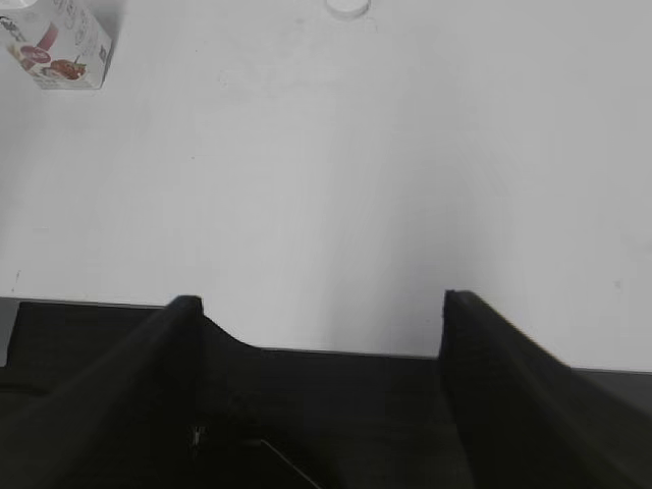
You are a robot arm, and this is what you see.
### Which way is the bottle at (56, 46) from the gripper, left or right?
left

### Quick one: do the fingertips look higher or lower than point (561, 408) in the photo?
higher

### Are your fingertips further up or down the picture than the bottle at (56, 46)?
down

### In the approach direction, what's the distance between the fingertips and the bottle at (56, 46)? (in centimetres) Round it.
approx. 29 cm

